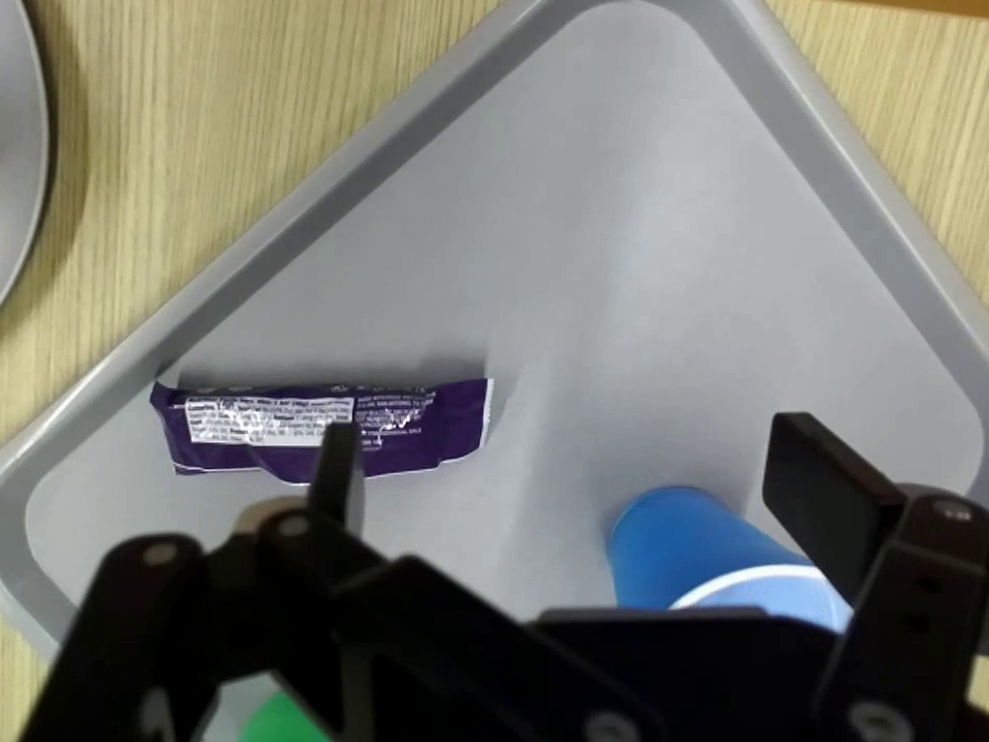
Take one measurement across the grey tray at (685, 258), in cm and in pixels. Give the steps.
Physical size ~ 36.9 cm
Edges: (63, 394), (931, 234)
Size in pixels = sqrt((931 - 63)**2 + (394 - 234)**2) = 883 px
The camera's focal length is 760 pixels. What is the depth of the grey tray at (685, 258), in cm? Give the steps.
Distance = focal length * physical size / size in pixels = 760 * 36.9 / 883 = 31.8 cm
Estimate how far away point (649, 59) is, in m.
0.305
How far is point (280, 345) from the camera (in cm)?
33.4
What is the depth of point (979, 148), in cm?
30.3
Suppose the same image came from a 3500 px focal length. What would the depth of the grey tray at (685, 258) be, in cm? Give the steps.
Distance = focal length * physical size / size in pixels = 3500 * 36.9 / 883 = 146.3 cm
